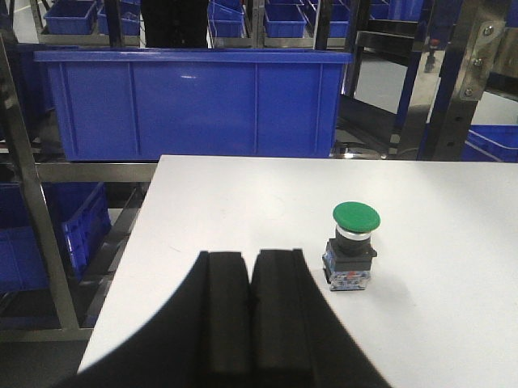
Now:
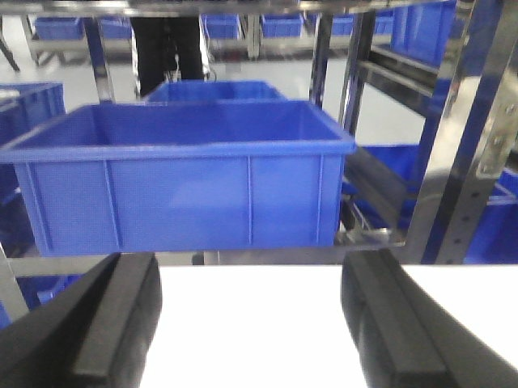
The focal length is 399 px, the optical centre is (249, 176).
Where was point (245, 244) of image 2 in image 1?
[250, 152]
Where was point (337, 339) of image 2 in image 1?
[331, 201]
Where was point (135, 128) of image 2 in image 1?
hidden
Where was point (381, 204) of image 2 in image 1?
[375, 140]
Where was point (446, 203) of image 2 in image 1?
[433, 127]
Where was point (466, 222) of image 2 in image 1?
[451, 146]
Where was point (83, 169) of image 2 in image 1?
[109, 71]
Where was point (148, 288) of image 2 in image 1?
on the gripper
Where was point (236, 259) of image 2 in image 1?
hidden
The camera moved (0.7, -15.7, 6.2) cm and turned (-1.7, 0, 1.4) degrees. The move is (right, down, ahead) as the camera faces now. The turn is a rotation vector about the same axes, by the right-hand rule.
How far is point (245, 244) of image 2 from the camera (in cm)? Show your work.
Same point in image 1: (250, 152)
Lens distortion: small
Corrected for the turn = (250, 152) rotated by (1.7, 0, -1.4) degrees = (249, 140)
Parallax in y = 140 - 244 = -104 px
Pixels from centre = 140 - 176 = -36 px
Depth = (focal length × move down - pixels from centre × move ahead) / parallax = (399 × (-15.7) - (-36) × 6.2) / (-104) = (-6264.3 - (-223.2)) / (-104) = -6041.1 / (-104) = 58.1 cm
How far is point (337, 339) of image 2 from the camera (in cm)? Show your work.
Same point in image 1: (331, 201)
Lens distortion: small
Corrected for the turn = (331, 201) rotated by (1.7, 0, -1.4) degrees = (331, 187)
Parallax in y = 187 - 339 = -152 px
Pixels from centre = 187 - 176 = 11 px
Depth = (focal length × move down - pixels from centre × move ahead) / parallax = (399 × (-15.7) - 11 × 6.2) / (-152) = (-6264.3 - 68.2) / (-152) = -6332.5 / (-152) = 41.7 cm
